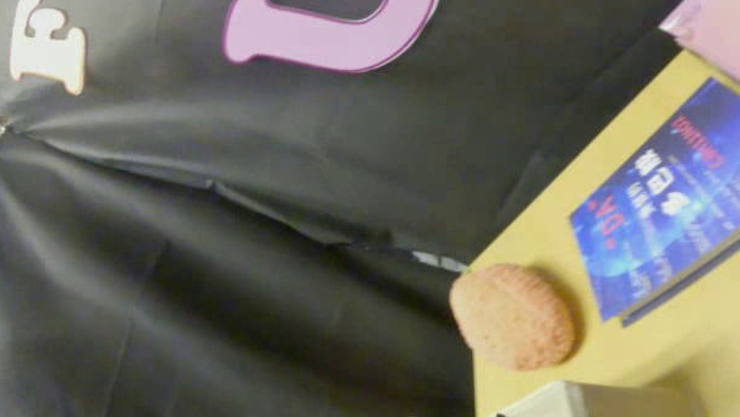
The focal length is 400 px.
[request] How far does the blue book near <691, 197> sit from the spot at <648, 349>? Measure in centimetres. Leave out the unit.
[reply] 17.4
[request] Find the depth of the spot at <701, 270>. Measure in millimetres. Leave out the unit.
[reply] 265
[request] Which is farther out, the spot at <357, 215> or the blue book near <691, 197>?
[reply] spot at <357, 215>
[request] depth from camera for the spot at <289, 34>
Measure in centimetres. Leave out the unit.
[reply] 55.4
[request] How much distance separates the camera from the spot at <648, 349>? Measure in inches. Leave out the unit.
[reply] 11.4
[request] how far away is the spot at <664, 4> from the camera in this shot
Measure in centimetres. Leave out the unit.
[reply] 38.4
